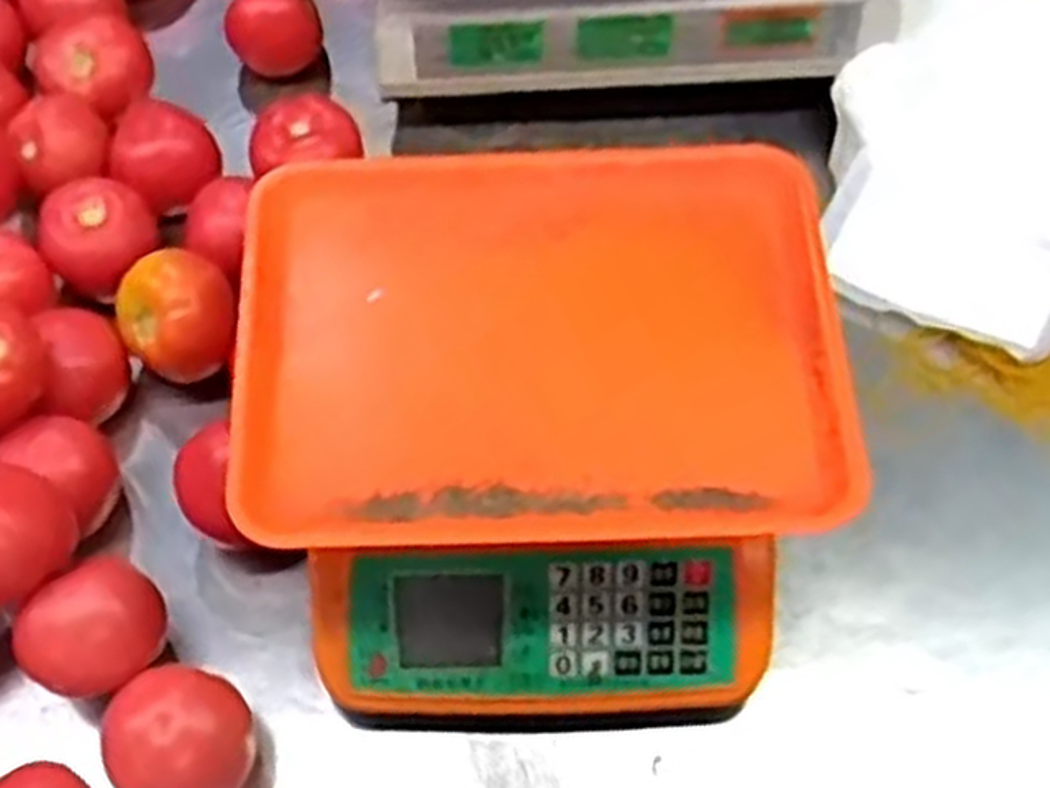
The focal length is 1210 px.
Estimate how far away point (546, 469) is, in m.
0.590
